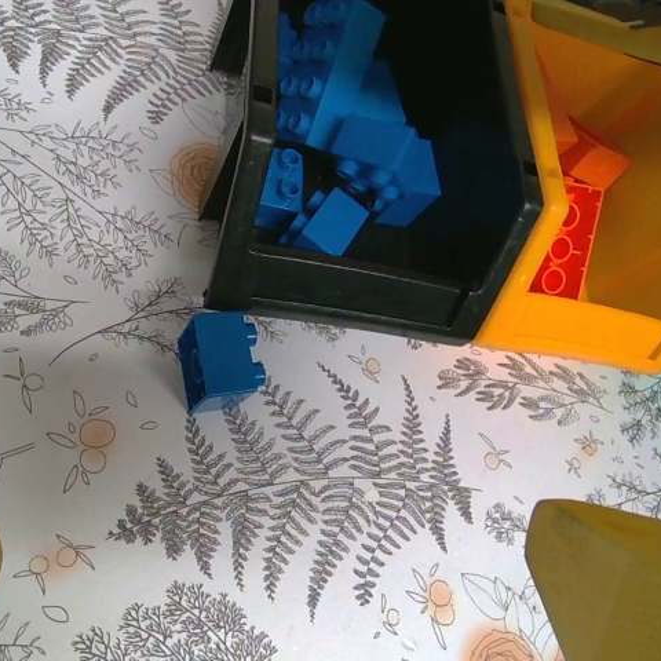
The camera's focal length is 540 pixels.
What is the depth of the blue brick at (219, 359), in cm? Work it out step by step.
Physical size ≈ 3.2 cm
Opposite edges: (209, 311), (228, 396)
Apparent size = √((228 - 209)² + (396 - 311)²) = 87 px
Depth = focal length × physical size / apparent size = 540 × 3.2 / 87 = 19.9 cm
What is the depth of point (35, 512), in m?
0.186
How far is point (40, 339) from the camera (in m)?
0.205
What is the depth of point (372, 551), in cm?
22.0
